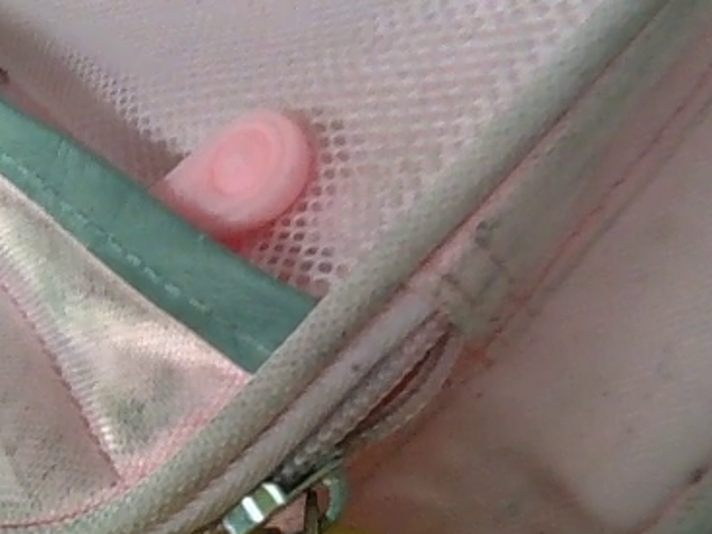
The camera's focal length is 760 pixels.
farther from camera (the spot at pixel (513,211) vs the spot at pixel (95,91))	the spot at pixel (95,91)
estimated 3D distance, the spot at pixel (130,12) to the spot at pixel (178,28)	0.015 m
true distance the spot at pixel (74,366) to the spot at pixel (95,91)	0.055 m
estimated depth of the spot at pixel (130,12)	0.137 m
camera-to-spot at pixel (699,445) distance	0.108 m
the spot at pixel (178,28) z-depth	0.129 m
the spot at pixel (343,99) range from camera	0.104 m
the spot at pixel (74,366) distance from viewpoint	0.099 m
